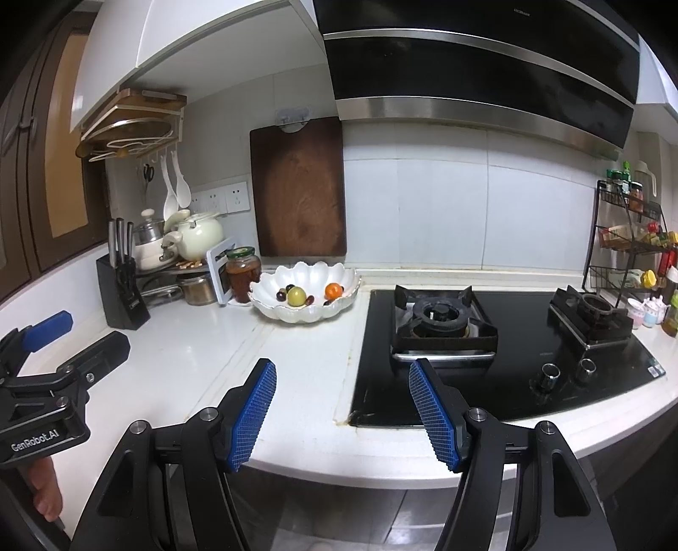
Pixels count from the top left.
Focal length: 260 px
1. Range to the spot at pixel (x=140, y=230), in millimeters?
623 millimeters.
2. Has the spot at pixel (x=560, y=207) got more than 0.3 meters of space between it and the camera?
Yep.
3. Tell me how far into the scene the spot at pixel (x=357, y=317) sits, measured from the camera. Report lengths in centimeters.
60.7 centimeters.
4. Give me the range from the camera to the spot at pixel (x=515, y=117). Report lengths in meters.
0.417 meters.
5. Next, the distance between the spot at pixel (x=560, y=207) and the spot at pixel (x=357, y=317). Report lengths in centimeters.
71.7 centimeters.
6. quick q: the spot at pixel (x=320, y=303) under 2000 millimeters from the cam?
Yep.
